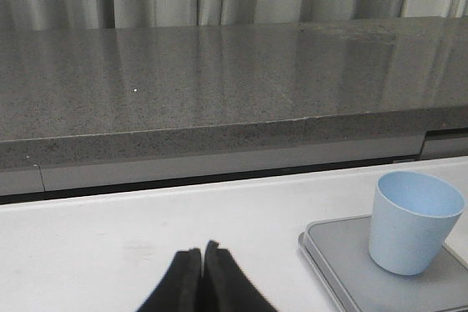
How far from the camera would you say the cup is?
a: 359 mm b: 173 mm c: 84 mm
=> a
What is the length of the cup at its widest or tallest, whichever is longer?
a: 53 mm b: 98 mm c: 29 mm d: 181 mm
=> b
